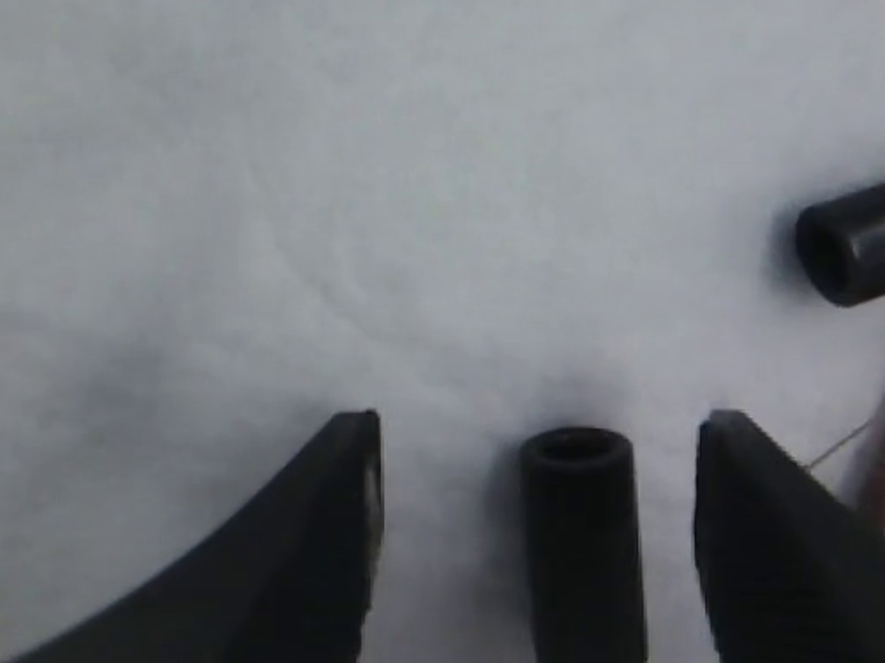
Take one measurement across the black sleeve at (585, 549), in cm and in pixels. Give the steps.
Actual span ≈ 1.7 cm
Opposite edges: (526, 554), (639, 546)
Apparent span = √((639 - 526)² + (554 - 546)²) = 113 px
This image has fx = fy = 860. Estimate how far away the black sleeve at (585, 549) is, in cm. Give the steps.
Distance = focal length × actual span / apparent span = 860 × 1.7 / 113 = 12.9 cm
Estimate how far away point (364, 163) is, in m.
0.135
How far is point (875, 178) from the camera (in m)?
0.157
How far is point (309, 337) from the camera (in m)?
0.135
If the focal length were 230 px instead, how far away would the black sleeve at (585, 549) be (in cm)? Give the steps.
Distance = focal length × actual span / apparent span = 230 × 1.7 / 113 = 3.5 cm
